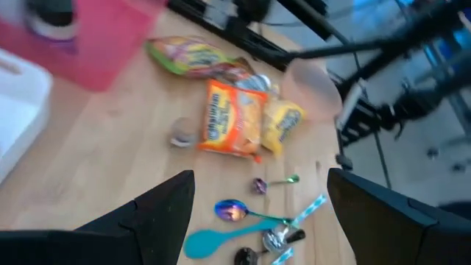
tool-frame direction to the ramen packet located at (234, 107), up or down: down
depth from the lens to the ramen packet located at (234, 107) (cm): 44.4
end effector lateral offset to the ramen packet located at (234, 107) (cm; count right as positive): -1.7
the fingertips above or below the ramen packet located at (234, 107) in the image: below
